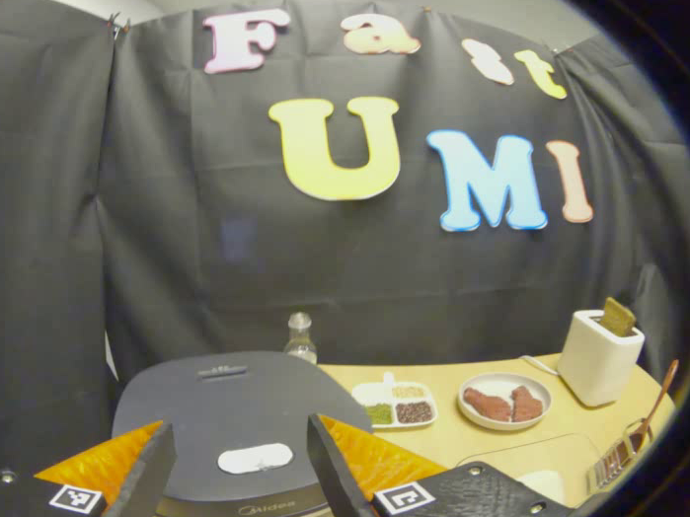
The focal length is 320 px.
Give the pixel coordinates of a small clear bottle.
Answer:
(299, 336)

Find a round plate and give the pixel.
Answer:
(505,402)

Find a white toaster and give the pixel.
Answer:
(599, 358)

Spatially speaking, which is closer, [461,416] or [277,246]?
[461,416]

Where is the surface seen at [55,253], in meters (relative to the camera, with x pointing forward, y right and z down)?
(0.546, -0.715, -0.025)

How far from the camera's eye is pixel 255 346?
0.815 metres

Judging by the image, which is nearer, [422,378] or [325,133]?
[422,378]

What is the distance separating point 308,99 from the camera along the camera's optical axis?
0.785 meters

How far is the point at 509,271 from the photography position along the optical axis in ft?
2.808

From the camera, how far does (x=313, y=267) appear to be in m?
0.800

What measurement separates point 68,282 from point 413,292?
925 millimetres

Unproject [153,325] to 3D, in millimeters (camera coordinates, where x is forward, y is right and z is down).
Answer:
(754, -533, 220)

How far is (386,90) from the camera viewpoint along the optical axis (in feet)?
2.643

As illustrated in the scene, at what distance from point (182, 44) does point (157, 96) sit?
25.9 centimetres

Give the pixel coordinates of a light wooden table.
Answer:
[499, 458]

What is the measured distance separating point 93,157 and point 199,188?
38.8 centimetres

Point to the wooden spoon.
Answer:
(654, 409)

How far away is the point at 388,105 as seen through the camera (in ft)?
2.592

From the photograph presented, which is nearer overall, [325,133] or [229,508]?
[229,508]

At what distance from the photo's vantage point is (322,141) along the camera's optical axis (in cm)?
77.9

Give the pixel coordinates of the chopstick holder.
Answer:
(613, 464)

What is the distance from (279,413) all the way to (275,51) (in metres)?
1.043

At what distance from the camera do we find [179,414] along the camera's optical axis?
0.220 meters
